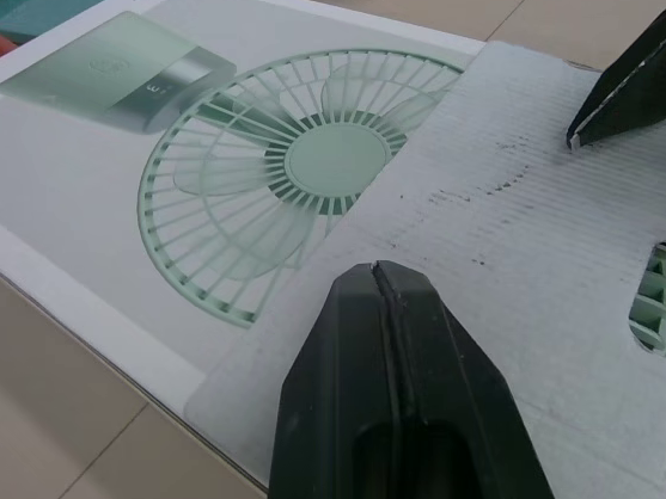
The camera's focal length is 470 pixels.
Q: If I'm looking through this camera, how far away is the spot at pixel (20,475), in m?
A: Somewhere near 0.19m.
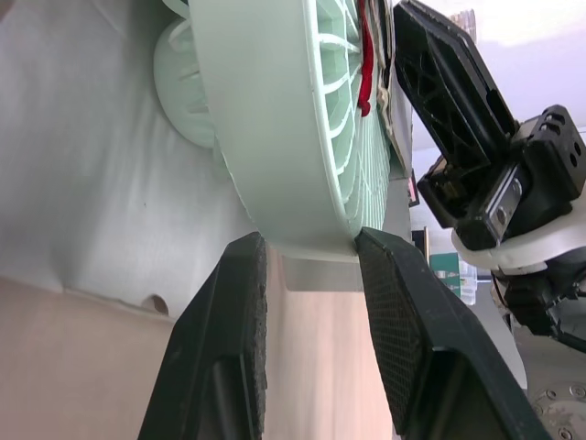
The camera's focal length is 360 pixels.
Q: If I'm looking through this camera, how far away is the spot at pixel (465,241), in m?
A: Somewhere near 0.13m.
